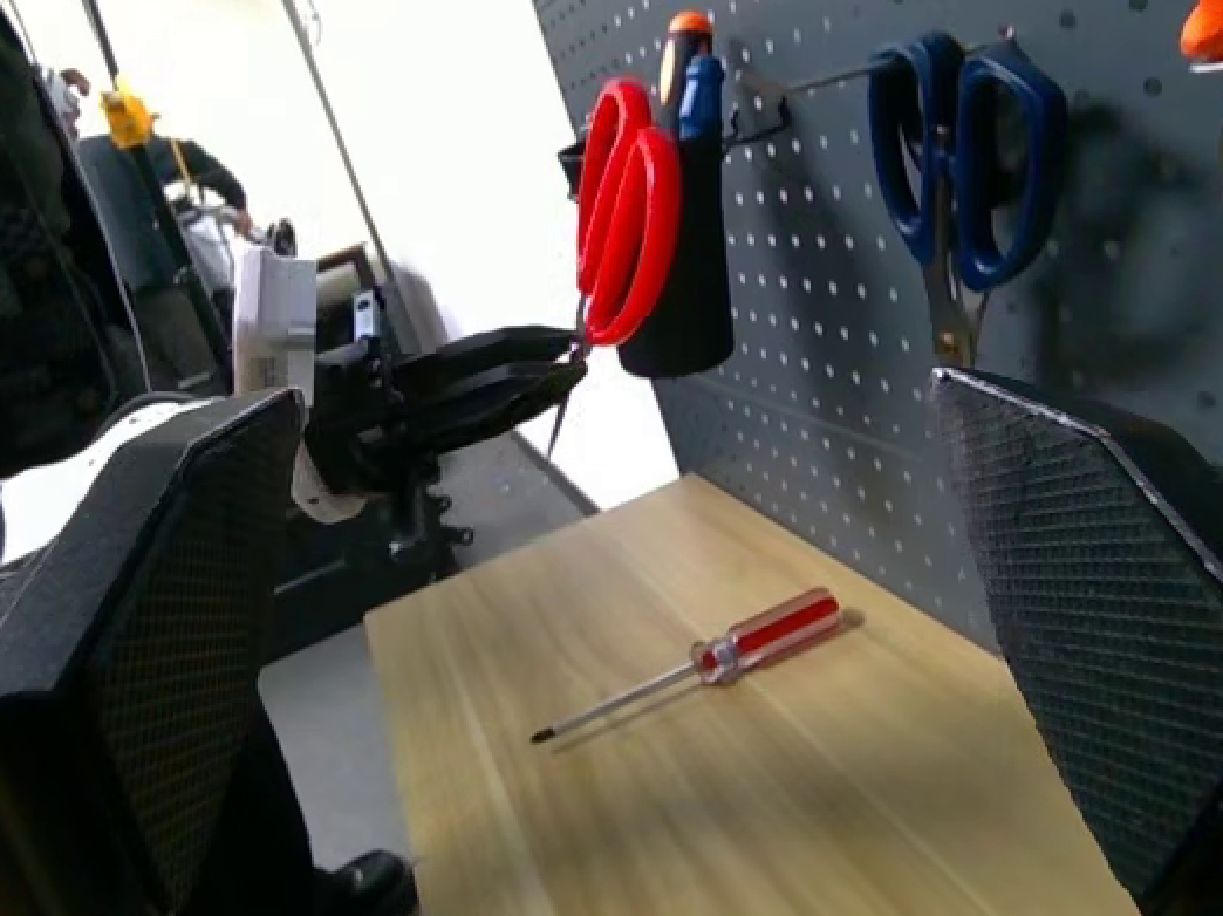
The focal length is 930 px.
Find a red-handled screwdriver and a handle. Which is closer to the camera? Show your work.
Red-handled screwdriver: at (795, 624), depth: about 50.8 cm
Handle: at (999, 71), depth: about 26.7 cm
Compare the depths: 26.7 < 50.8
Closer: handle
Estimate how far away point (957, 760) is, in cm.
38.9
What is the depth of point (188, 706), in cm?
7.0
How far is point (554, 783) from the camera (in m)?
0.467
